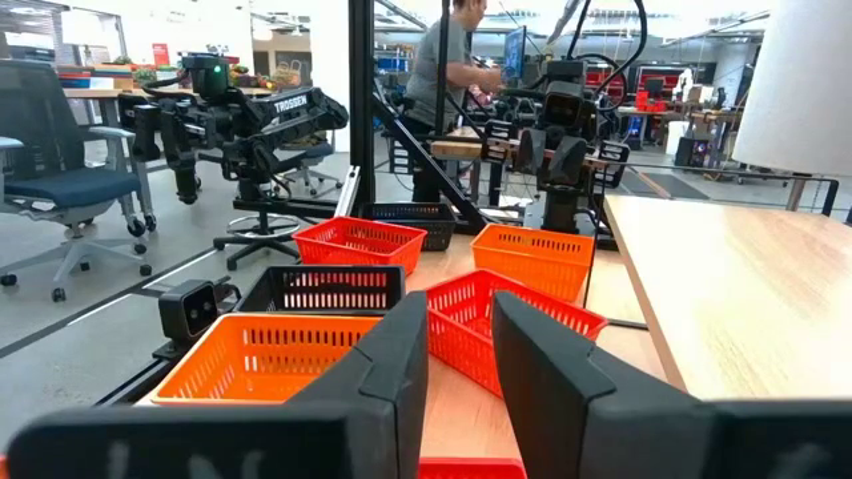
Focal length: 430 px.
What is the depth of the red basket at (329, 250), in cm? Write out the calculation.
Actual size ≈ 16.7 cm
Edge pixels: (293, 237), (420, 250)
Size in pixels = √((420 − 293)² + (250 − 237)²) = 128 px
Distance = focal length × actual size ÷ size in pixels = 430 × 16.7 ÷ 128 = 56.1 cm
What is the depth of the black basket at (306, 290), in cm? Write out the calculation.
Actual size ≈ 15.9 cm
Edge pixels: (251, 288), (404, 291)
Size in pixels = √((404 − 251)² + (291 − 288)²) = 153 px
Distance = focal length × actual size ÷ size in pixels = 430 × 15.9 ÷ 153 = 44.7 cm
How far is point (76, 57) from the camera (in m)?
3.27
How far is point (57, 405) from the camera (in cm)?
151.2
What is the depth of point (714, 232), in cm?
35.1
